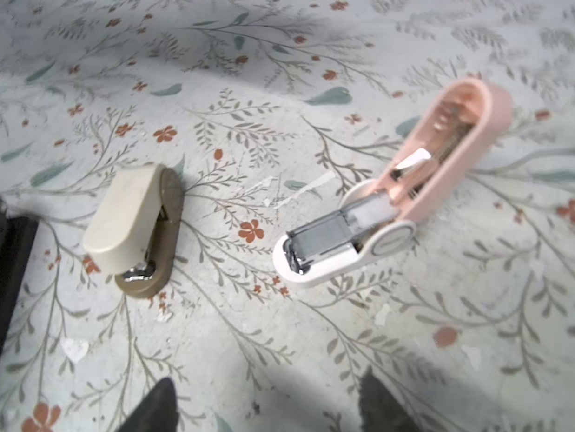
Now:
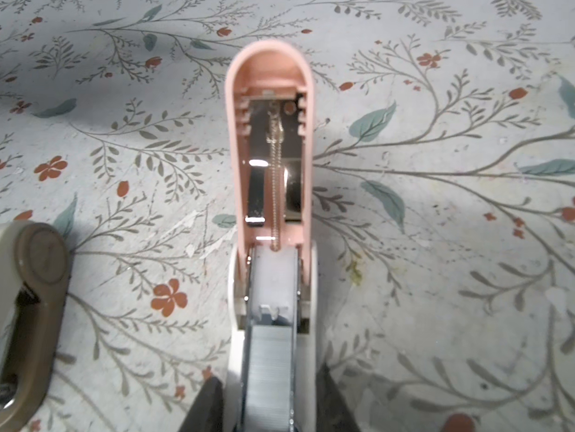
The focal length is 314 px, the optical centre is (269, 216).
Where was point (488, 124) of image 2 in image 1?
[512, 137]
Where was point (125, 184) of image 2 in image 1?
[220, 151]
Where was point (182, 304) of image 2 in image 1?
[260, 236]
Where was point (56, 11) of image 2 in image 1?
[163, 10]
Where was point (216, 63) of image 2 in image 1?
[292, 65]
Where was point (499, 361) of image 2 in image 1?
[484, 300]
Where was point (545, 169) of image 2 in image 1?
[551, 177]
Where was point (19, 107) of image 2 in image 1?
[139, 86]
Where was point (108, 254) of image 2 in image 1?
[208, 198]
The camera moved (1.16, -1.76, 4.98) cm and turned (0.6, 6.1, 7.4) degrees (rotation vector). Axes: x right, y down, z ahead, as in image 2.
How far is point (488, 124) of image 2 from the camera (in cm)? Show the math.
Same point in image 1: (512, 137)
Lens distortion: small
Corrected for the turn = (512, 137) rotated by (-0.6, -6.1, -7.4) degrees = (451, 119)
Shift in x = 451 - 488 = -37 px
Pixels from centre = 451 - 269 = 182 px
Depth = (focal length * move right - pixels from centre * move ahead) / shift = (314 * 1.16 - 182 * 4.98) / (-37) = (364.24 - 906.36) / (-37) = -542.12 / (-37) = 14.7 cm
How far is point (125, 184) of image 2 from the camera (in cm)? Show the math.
Same point in image 1: (220, 151)
Lens distortion: small
Corrected for the turn = (220, 151) rotated by (-0.6, -6.1, -7.4) degrees = (177, 162)
Shift in x = 177 - 125 = 52 px
Pixels from centre = 177 - 269 = -92 px
Depth = (focal length * move right - pixels from centre * move ahead) / shift = (314 * 1.16 - (-92) * 4.98) / 52 = (364.24 - (-458.16)) / 52 = 822.4 / 52 = 15.8 cm
